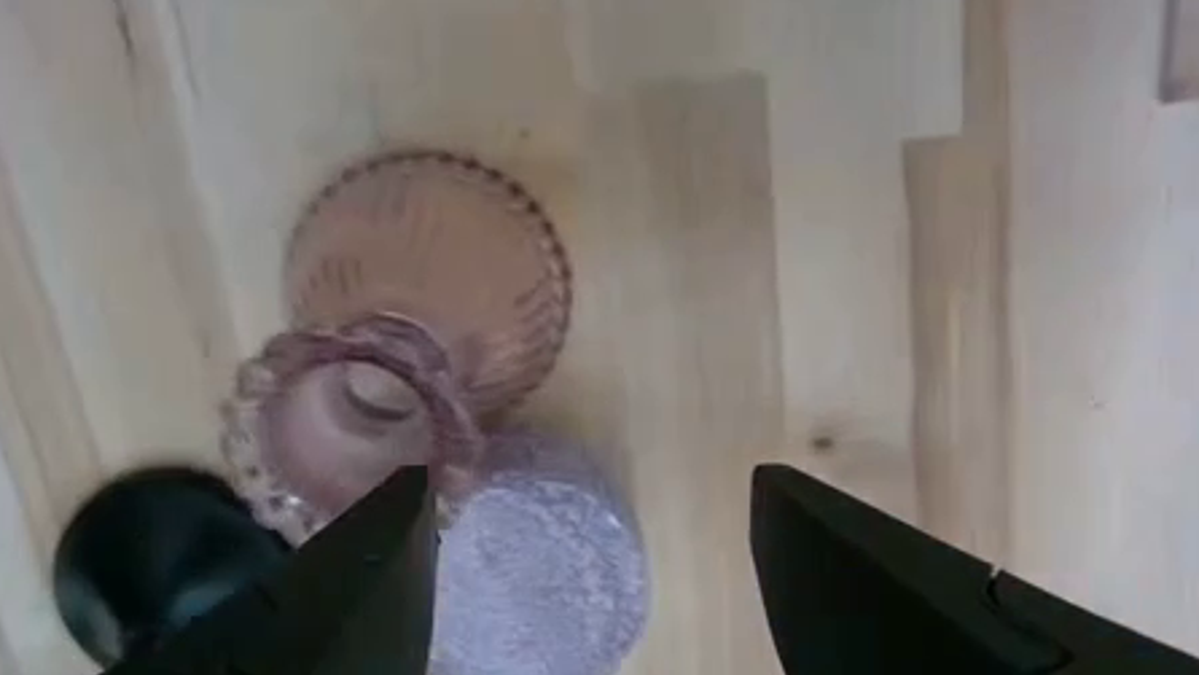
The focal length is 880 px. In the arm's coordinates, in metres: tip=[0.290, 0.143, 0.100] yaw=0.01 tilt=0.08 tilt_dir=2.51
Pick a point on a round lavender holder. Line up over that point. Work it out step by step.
Round lavender holder: pixel (544, 566)
Spot straight below the gripper: (608, 304)
Gap right in the picture ≈ -0.013 m
Gap up in the picture ≈ -0.053 m
Picture right, in the arm's axes = (cos(yaw), sin(yaw)) = (cos(0.01), sin(0.01)) = (1.000, 0.010)
Picture up, in the arm's axes = (-sin(yaw), cos(yaw)) = (-0.010, 1.000)
Move = gap right × picture right + gap up × picture up = -0.013 × (1.000, 0.010) + (-0.053) × (-0.010, 1.000) = (-0.012, -0.053) m
Target = tip + move = (0.290, 0.143) + (-0.012, -0.053) = (0.278, 0.090) m
Distance to move = √((-0.012)² + (-0.053)²) = 0.054 m
Already lined up (within 0.02 m)? 0.054 ≥ 0.02, so no
